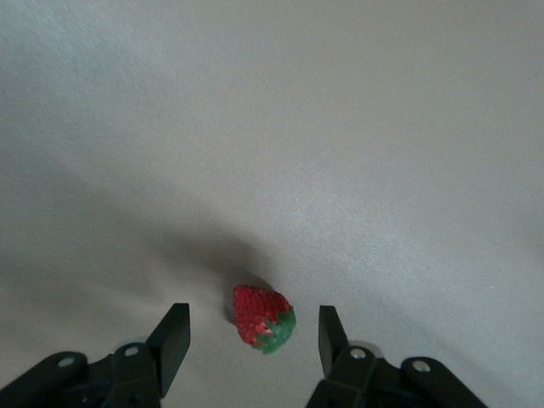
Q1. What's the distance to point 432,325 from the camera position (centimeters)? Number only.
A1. 21.5

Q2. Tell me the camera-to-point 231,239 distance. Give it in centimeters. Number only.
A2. 18.3

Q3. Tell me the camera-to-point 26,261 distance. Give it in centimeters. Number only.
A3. 16.5

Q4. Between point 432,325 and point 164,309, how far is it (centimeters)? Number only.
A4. 16.9

